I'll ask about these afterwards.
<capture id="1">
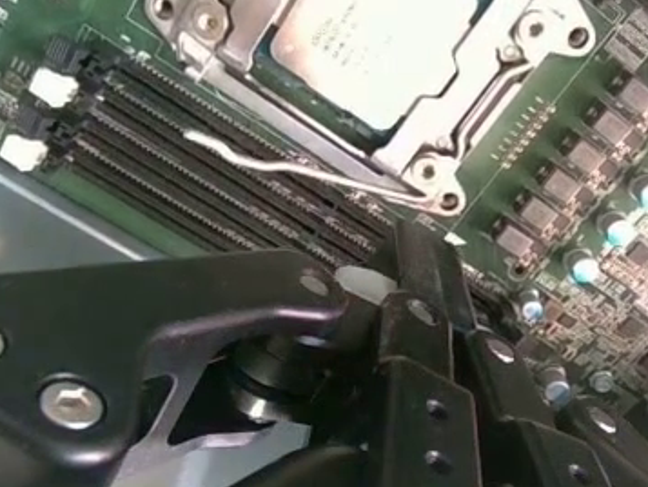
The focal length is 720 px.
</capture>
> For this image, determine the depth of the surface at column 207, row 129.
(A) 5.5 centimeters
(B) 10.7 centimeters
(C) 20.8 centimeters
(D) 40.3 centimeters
(C)
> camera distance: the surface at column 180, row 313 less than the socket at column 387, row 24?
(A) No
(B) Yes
(B)
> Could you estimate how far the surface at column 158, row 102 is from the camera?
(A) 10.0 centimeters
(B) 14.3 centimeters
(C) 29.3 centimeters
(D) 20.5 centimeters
(D)
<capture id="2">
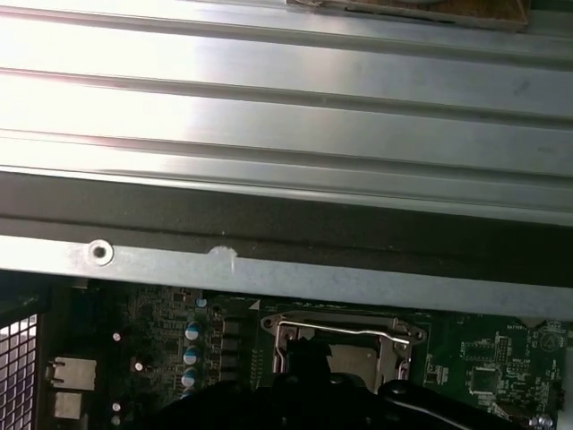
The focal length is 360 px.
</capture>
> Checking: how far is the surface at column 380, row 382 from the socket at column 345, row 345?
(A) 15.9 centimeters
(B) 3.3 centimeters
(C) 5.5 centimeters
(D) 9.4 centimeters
(B)
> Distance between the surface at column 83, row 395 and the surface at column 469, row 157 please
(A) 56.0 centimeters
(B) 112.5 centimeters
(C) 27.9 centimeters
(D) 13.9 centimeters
(C)
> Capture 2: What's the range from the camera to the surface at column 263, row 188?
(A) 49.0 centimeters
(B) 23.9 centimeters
(B)
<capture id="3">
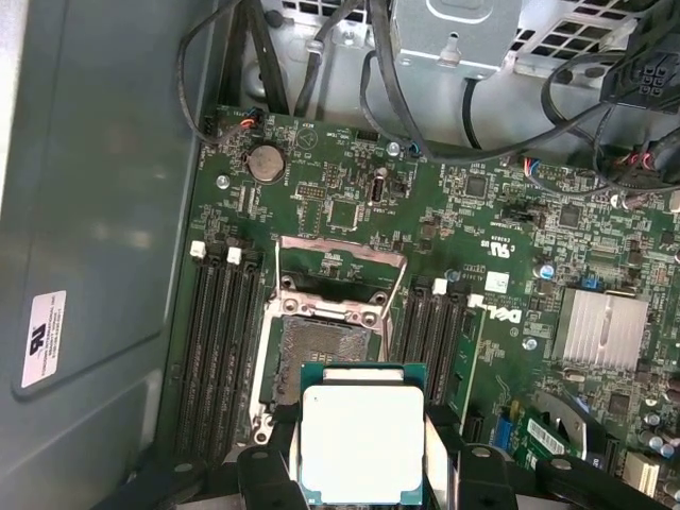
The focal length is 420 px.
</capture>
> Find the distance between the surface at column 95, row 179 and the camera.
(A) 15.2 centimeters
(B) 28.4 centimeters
(A)
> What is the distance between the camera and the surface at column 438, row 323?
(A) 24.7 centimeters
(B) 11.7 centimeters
(A)
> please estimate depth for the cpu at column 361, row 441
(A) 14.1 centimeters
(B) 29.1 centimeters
(A)
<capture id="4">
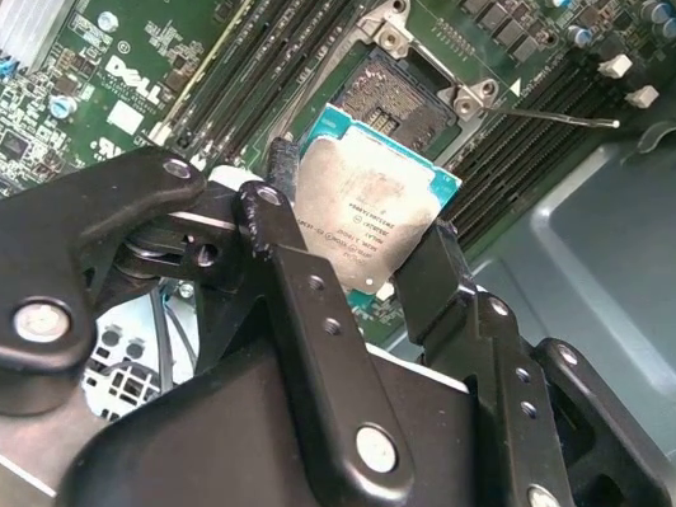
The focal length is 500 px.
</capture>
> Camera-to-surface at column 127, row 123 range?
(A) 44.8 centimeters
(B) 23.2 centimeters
(B)
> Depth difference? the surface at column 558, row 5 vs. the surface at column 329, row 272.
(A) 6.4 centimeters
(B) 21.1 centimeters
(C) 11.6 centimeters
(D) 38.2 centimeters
(C)
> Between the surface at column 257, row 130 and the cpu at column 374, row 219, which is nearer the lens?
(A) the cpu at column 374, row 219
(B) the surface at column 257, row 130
(A)
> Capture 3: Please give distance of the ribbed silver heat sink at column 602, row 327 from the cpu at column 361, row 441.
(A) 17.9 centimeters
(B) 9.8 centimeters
(A)
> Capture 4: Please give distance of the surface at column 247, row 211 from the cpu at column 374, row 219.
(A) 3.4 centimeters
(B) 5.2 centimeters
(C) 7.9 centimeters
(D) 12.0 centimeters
(B)
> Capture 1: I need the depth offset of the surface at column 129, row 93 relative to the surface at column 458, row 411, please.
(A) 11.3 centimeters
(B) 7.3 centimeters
(A)
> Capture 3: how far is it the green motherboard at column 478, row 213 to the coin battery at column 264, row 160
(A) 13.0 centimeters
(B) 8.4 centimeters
(A)
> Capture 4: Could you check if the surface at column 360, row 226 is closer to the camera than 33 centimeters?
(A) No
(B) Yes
(B)
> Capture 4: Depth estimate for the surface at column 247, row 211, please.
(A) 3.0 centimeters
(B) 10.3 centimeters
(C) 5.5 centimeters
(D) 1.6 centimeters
(B)
